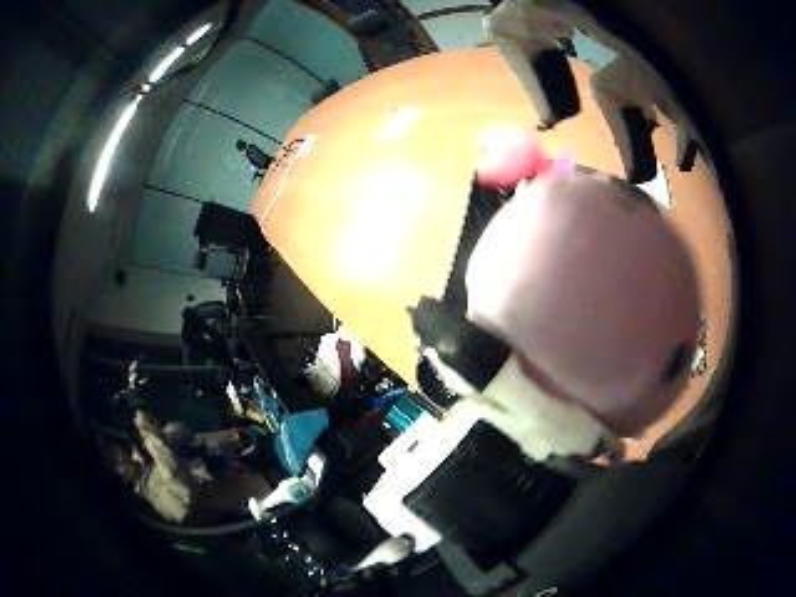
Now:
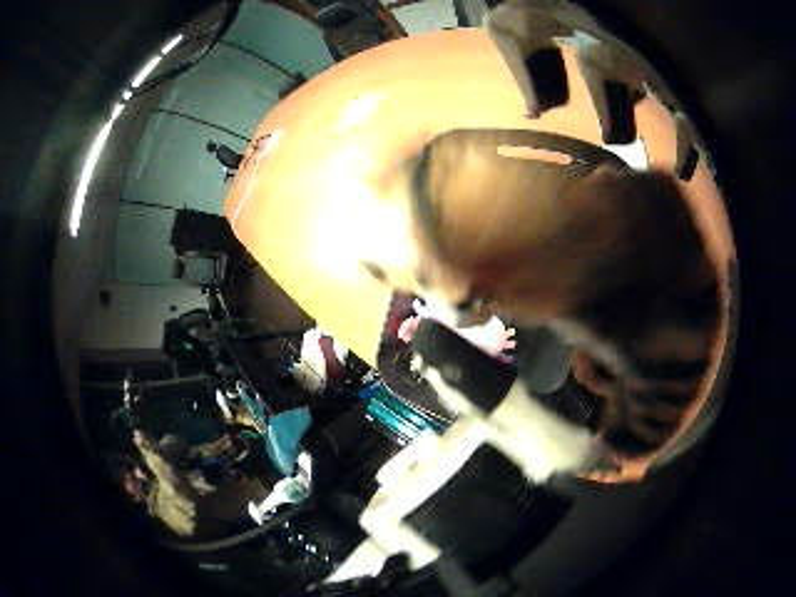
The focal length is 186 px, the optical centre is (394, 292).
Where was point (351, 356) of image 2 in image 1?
[368, 363]
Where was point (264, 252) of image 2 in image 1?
[292, 253]
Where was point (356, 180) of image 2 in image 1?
[392, 191]
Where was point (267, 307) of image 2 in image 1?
[288, 307]
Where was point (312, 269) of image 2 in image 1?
[342, 275]
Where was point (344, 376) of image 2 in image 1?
[358, 382]
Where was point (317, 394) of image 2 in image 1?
[328, 397]
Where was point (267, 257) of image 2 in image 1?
[294, 257]
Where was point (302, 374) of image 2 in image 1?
[316, 376]
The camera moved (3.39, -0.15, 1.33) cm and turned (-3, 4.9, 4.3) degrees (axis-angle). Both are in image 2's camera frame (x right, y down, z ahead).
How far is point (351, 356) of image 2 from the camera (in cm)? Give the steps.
In image 1: (368, 363)
Lens distortion: small
With the camera's turn undone = (368, 363) rotated by (3, -4.9, -4.3) degrees = (357, 355)
Parallax in x = 357 - 351 = 6 px, too small to triangulate
Depth by eye ≈ 106.0 cm
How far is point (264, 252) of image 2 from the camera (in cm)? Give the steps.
In image 1: (292, 253)
Lens distortion: too large to triangulate
Depth by eye ≈ 69.1 cm
